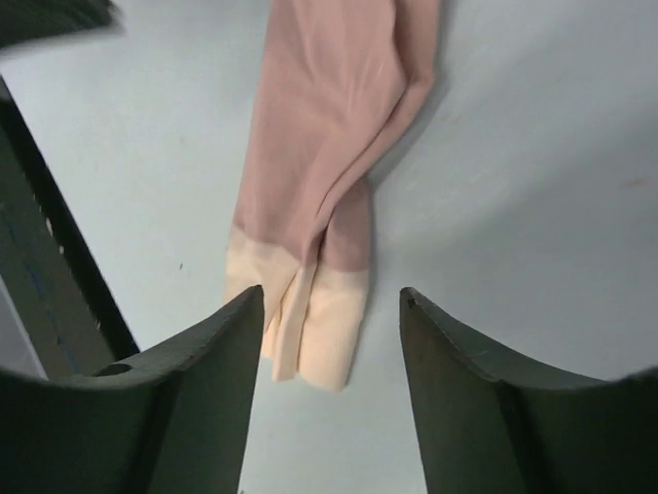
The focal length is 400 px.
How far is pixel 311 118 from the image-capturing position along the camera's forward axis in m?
0.207

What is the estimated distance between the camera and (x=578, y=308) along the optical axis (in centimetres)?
16.0

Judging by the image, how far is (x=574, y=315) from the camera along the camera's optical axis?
0.528 feet

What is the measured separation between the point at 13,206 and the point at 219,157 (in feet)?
0.901

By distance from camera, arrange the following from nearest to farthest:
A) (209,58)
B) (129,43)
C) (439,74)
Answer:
(439,74) → (209,58) → (129,43)

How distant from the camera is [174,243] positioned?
0.278m

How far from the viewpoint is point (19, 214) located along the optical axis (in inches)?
14.99

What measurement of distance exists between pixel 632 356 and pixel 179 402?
0.165 meters

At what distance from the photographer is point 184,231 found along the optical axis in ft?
0.891

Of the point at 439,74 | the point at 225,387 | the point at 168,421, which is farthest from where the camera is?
the point at 439,74

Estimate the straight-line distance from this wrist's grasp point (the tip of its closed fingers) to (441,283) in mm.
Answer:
64

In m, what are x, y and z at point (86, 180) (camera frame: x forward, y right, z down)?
(0.323, -0.200, -0.056)

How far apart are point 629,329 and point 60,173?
16.06 inches

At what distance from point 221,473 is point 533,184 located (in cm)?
15.0

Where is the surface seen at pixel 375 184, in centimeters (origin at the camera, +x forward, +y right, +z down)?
(19.7, 2.1, -3.2)

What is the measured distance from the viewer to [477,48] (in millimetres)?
165

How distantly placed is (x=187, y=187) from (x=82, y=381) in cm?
21.6

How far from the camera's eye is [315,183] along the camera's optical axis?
0.201 metres

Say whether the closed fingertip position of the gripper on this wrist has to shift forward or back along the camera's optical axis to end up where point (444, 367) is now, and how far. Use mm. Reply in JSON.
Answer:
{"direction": "back", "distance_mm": 60}

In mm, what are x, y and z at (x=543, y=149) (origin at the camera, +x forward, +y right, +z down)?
(158, 83, -40)

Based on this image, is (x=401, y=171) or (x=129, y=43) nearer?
(x=401, y=171)

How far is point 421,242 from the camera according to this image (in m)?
0.189

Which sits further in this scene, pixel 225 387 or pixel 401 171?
pixel 401 171

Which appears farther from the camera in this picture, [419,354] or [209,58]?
[209,58]

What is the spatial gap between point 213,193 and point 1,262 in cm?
31.6

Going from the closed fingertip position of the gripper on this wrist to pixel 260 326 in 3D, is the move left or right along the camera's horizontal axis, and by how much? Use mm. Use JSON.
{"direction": "left", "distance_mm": 25}

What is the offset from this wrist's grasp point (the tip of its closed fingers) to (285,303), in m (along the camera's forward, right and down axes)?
(0.074, -0.026, 0.013)
